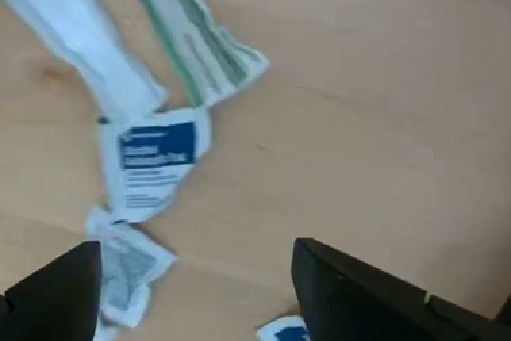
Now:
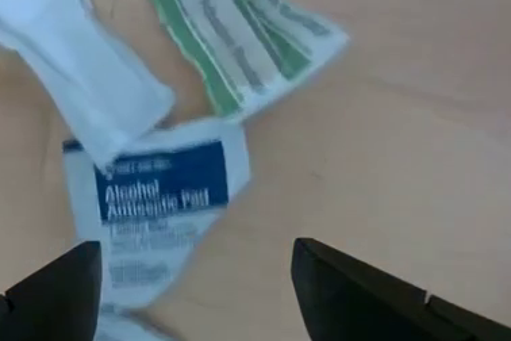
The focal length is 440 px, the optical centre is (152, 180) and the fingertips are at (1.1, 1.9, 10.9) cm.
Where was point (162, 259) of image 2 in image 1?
[157, 192]
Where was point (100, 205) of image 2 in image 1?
[120, 157]
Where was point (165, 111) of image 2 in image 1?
[161, 102]
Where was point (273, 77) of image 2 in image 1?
[226, 84]
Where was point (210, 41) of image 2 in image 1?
[189, 60]
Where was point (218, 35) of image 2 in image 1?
[194, 57]
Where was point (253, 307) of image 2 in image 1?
[217, 229]
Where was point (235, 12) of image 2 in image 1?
[203, 43]
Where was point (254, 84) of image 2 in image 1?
[214, 87]
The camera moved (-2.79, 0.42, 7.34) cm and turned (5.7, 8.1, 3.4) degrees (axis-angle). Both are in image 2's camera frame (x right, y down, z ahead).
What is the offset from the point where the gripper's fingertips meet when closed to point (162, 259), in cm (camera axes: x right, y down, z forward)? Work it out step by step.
Same point in image 1: (157, 192)
Lens distortion: small
Without the rotation = (157, 192) rotated by (-5.7, -8.1, -3.4) degrees = (96, 238)
Disparity in x = 96 - 162 = -66 px
Pixels from centre = 96 - 152 = -56 px
Depth = (focal length × move right - pixels from centre × move ahead) / disparity = (440 × (-2.79) - (-56) × 7.34) / (-66) = (-1227.6 - (-411.04)) / (-66) = -816.56 / (-66) = 12.4 cm
Right of the camera = (x - centre x) × depth / focal length = (162 - 152) × 12.4 / 440 = 0.3 cm
Down from the camera = (y - centre y) × depth / focal length = (259 - 180) × 12.4 / 440 = 2.2 cm
From the fingertips = (right, down, depth) - fingertips = (0.3, 2.2, 12.4) - (1.1, 1.9, 10.9) = (-0.8, 0.3, 1.5) cm
Would the fingertips close on that exact spot? maybe
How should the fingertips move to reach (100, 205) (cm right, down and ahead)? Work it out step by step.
Same point in image 1: (120, 157)
Lens distortion: small
Without the rotation = (120, 157) rotated by (-5.7, -8.1, -3.4) degrees = (56, 205)
Disparity in x = 56 - 100 = -44 px
Pixels from centre = 56 - 152 = -96 px
Depth = (focal length × move right - pixels from centre × move ahead) / disparity = (440 × (-2.79) - (-96) × 7.34) / (-44) = (-1227.6 - (-704.64)) / (-44) = -522.96 / (-44) = 11.9 cm
Right of the camera = (x - centre x) × depth / focal length = (100 - 152) × 11.9 / 440 = -1.4 cm
Down from the camera = (y - centre y) × depth / focal length = (205 - 180) × 11.9 / 440 = 0.7 cm
From the fingertips = (right, down, depth) - fingertips = (-1.4, 0.7, 11.9) - (1.1, 1.9, 10.9) = (-2.5, -1.2, 1.0) cm
Would the fingertips close on that exact spot? maybe
